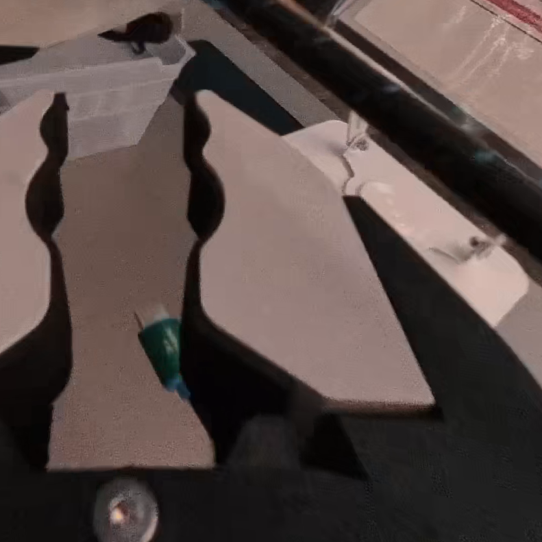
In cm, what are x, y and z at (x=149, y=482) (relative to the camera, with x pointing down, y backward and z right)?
(1.9, -5.8, -1.3)

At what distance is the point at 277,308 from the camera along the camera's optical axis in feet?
0.263

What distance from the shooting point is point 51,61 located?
0.381 metres

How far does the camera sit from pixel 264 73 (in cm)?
61.2

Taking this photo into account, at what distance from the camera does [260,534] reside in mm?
57

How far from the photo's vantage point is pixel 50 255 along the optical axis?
3.13 inches

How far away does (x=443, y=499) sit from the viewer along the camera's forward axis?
6.8 cm

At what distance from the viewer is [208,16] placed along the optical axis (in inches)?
25.38

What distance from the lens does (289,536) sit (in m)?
0.058

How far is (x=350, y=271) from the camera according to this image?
0.287 ft
